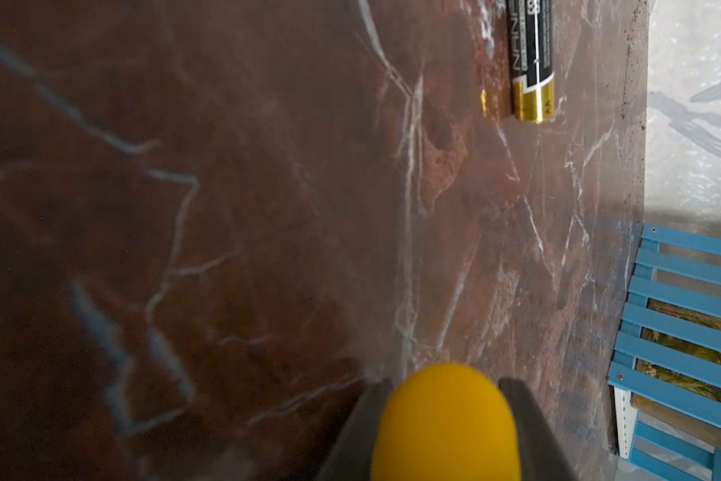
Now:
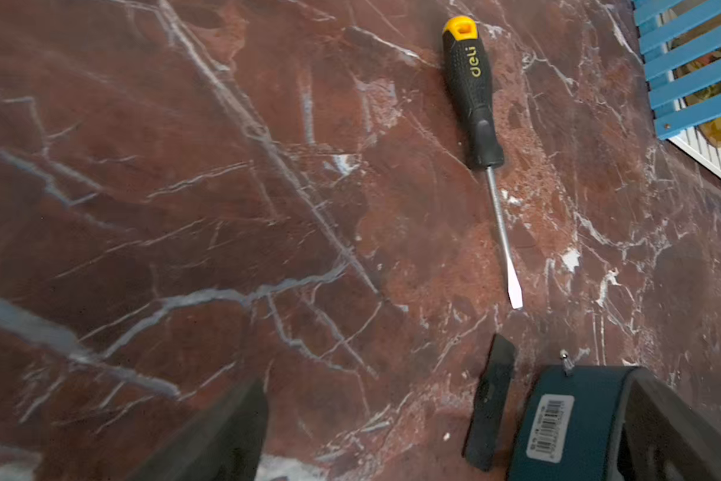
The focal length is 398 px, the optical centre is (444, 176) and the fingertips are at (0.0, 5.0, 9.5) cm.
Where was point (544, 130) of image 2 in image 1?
[567, 362]
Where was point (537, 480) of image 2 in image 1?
out of view
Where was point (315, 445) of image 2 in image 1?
out of view
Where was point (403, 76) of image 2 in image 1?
[527, 271]
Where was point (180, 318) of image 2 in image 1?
out of view
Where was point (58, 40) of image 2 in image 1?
[294, 87]
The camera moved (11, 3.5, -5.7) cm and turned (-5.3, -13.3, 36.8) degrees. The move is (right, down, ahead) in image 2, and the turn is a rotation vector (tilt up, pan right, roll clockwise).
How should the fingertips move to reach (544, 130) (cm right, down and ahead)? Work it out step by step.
Match in image 1: (567, 362)
Lens distortion: small
Without the rotation = (567, 362) rotated by (5.3, 13.3, -36.8) degrees = (756, 192)
Disparity in x = 756 - 544 = 212 px
Pixels from centre = 756 - 444 = 312 px
Depth = (focal length × move right - pixels from centre × move ahead) / disparity = (398 × 11 - 312 × (-5.7)) / 212 = (4378 - (-1778.4)) / 212 = 6156.4 / 212 = 29.0 cm
Right of the camera ≈ 7.3 cm
Down from the camera ≈ -3.1 cm
From the fingertips = (right, down, depth) - fingertips = (7.3, -3.1, 29.0) - (0.0, 5.0, 9.5) = (7.3, -8.1, 19.5) cm
Is that point where the fingertips would close? no
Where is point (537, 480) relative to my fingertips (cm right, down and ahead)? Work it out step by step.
Match in image 1: out of view, so can't triangulate
Depth by eye ≈ 17.9 cm
Right of the camera ≈ 4.2 cm
Down from the camera ≈ 12.8 cm
From the fingertips = (right, down, depth) - fingertips = (4.2, 12.8, 17.9) - (0.0, 5.0, 9.5) = (4.2, 7.8, 8.4) cm
Is that point where the fingertips would close? no
